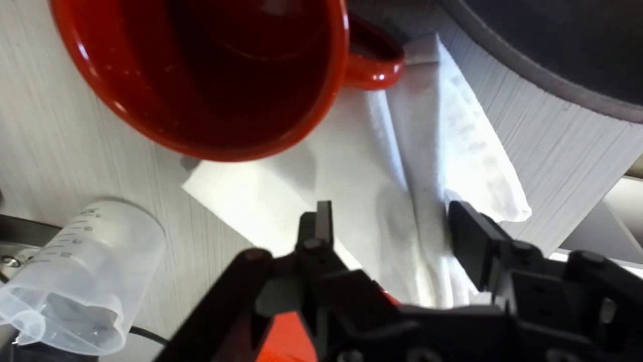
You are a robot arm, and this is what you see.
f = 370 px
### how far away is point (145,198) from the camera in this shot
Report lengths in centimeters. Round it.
27 cm.

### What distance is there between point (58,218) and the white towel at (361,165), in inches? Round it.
roughly 10 in

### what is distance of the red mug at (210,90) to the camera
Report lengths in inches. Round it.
Somewhere near 7 in.

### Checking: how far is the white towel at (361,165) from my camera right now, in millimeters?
It's 191 mm away.

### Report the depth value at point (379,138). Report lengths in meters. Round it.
It's roughly 0.18 m from the lens.

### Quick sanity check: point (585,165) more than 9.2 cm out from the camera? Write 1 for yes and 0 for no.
1

